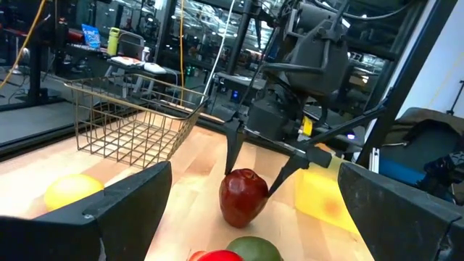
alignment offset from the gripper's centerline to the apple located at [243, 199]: 0.2 cm right, 14.9 cm down.
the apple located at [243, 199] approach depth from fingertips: 18.6 cm.
